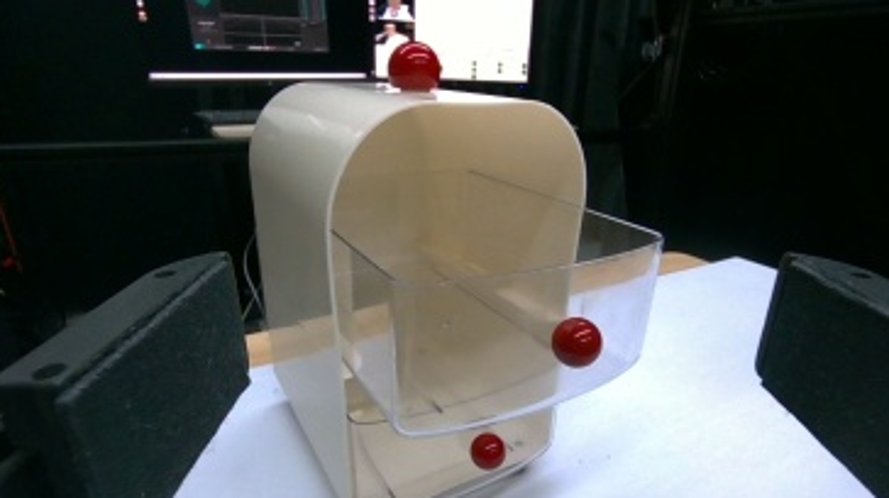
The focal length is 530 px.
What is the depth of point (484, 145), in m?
0.308
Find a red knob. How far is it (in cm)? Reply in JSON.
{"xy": [580, 342], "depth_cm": 17.8}
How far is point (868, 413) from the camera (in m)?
0.071
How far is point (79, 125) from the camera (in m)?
1.588
